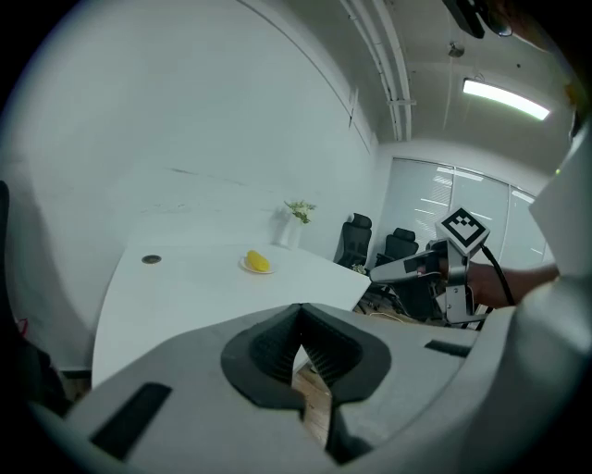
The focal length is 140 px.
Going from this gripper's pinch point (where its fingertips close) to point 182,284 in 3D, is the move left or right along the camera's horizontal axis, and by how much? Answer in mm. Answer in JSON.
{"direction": "left", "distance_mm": 328}

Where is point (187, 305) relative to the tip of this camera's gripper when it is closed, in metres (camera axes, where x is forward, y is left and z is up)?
(0.146, 0.263, -0.108)

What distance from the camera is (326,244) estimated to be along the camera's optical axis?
157.2 centimetres

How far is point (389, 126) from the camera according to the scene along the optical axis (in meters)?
2.067

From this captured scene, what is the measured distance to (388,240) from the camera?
211.4 centimetres

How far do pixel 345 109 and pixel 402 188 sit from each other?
1.725 metres

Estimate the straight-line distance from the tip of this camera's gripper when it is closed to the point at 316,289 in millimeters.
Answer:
400

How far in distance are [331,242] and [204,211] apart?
1.371 meters

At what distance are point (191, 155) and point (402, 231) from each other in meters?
2.674

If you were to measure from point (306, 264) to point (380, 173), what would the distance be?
2555 mm

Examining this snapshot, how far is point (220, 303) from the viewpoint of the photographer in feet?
0.998

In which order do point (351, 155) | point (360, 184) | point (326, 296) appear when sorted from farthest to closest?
point (360, 184), point (351, 155), point (326, 296)

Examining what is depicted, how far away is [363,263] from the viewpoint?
1.832m

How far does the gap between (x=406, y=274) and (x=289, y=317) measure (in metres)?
0.183

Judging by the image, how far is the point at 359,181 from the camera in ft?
5.968

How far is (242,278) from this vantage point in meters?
0.445

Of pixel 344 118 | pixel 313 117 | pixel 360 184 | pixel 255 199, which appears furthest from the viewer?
pixel 360 184

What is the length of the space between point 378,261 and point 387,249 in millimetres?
377

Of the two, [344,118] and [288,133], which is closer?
[288,133]

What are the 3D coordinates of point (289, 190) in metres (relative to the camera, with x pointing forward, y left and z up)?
(0.922, 0.054, 0.315)

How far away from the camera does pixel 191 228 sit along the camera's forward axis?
1.780 feet

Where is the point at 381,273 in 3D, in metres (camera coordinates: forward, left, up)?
(0.204, -0.138, -0.060)

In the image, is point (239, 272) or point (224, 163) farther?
point (224, 163)

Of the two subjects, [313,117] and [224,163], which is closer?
[224,163]

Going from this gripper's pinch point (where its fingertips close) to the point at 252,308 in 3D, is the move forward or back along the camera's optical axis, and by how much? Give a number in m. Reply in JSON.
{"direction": "forward", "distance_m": 0.208}

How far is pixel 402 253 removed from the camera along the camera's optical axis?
188.7 cm

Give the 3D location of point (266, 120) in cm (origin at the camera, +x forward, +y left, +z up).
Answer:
(64.5, 16.9, 65.1)
